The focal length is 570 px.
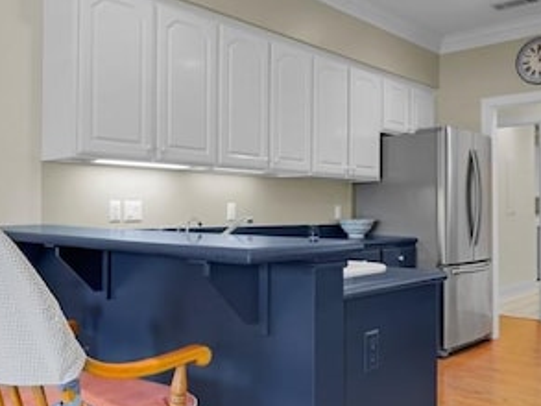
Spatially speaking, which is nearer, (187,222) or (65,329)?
(65,329)

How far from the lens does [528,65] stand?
4936 mm

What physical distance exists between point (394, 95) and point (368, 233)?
1213 mm

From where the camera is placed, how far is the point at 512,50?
5.05 m

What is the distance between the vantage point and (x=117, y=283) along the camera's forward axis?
6.90 feet

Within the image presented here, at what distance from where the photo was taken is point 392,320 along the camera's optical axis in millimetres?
1807

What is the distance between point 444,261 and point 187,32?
2.62 m

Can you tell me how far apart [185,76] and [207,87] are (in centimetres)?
17

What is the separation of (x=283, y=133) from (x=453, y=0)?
6.17 feet

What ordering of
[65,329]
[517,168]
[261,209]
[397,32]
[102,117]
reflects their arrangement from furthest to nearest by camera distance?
[517,168], [397,32], [261,209], [102,117], [65,329]

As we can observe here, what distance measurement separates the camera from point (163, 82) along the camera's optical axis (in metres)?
3.03

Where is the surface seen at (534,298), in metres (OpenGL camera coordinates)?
(3.31, -1.19, -7.26)

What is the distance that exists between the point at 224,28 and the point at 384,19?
186 cm

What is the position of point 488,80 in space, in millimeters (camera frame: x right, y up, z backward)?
(1957, 1106, -5186)

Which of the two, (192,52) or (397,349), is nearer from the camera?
(397,349)

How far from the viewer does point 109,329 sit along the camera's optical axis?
2.15 metres

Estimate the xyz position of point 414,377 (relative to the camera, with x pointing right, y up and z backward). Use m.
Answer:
(0.48, -0.59, -1.93)

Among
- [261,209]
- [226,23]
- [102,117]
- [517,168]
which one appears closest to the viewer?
[102,117]

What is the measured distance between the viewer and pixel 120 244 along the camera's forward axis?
153 cm

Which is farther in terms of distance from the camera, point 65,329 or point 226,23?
point 226,23

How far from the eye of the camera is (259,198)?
4109mm

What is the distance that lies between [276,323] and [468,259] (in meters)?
3.50

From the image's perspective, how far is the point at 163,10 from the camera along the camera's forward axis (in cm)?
306
